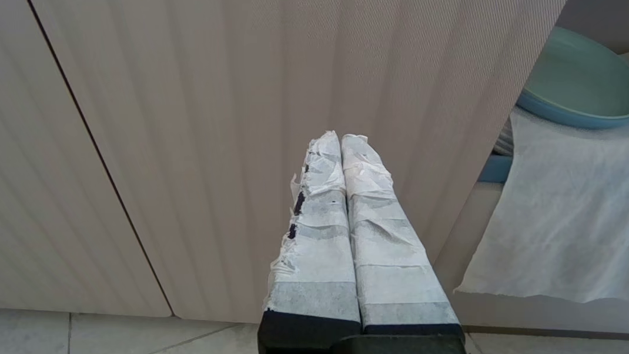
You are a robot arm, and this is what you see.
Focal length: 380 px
Pixel <415, 167> sits 0.409 meters from the camera.
The camera is separated from pixel <588, 240> by 0.513 meters.
Pixel <405, 131> is at a depth of 0.375 meters.
Judging by eye, pixel <568, 99> is 0.481 meters from the camera.
Pixel <119, 301> has a depth from the camera of 0.654 meters.
